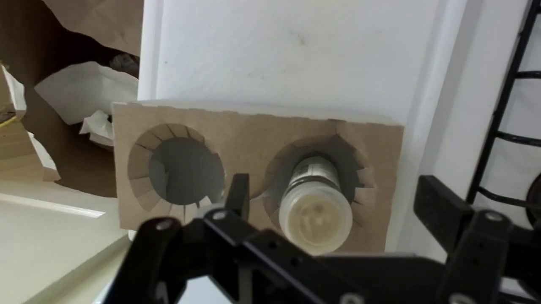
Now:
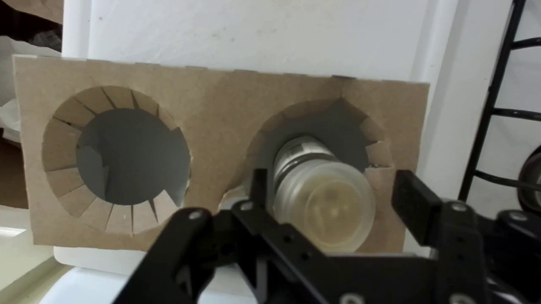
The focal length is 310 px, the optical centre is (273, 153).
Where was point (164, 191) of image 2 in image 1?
[206, 197]
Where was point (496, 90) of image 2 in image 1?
[500, 115]
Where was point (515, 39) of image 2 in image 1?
[519, 69]
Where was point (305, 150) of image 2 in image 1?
[308, 172]
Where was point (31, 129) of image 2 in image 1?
[121, 151]
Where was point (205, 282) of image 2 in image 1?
on the gripper
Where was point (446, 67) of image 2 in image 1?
[451, 95]
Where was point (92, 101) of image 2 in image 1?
[160, 132]
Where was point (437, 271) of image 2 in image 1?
on the gripper
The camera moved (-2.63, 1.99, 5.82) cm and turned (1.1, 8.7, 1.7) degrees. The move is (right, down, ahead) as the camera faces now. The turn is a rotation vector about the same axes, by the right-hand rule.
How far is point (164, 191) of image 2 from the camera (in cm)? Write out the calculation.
Match in image 1: (206, 197)
Lens distortion: small
Without the rotation = (206, 197) rotated by (-1.1, -8.7, -1.7) degrees = (156, 208)
Shift in y = 208 - 191 = 17 px
Pixels from centre = 208 - 153 = 55 px
Depth = (focal length × move down - pixels from centre × move ahead) / shift = (310 × 1.99 - 55 × 5.82) / 17 = (616.9 - 320.1) / 17 = 296.8 / 17 = 17.5 cm
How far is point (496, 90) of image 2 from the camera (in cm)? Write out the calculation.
Match in image 1: (500, 115)
Lens distortion: small
Without the rotation = (500, 115) rotated by (-1.1, -8.7, -1.7) degrees = (433, 119)
Shift in x = 433 - 496 = -63 px
Pixels from centre = 433 - 273 = 160 px
Depth = (focal length × move right - pixels from centre × move ahead) / shift = (310 × (-2.63) - 160 × 5.82) / (-63) = (-815.3 - 931.2) / (-63) = -1746.5 / (-63) = 27.7 cm
